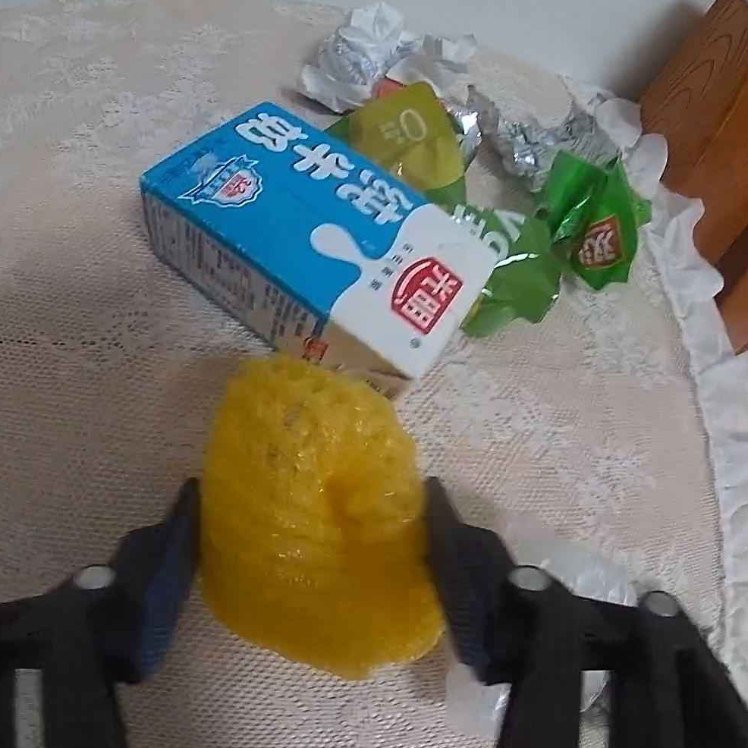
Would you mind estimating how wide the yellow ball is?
5.2cm.

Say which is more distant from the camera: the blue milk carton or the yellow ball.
The blue milk carton.

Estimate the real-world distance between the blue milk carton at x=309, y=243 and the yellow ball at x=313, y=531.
7.9cm.

